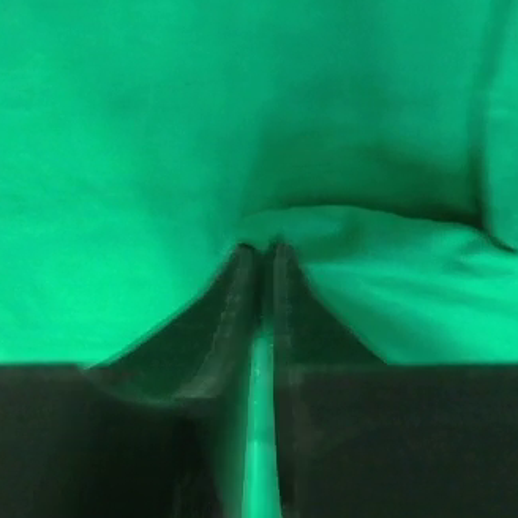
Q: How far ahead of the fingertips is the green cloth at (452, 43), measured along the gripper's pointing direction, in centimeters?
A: Roughly 4.0 cm.
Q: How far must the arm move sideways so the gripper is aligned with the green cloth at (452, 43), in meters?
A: 0.046 m to the right.
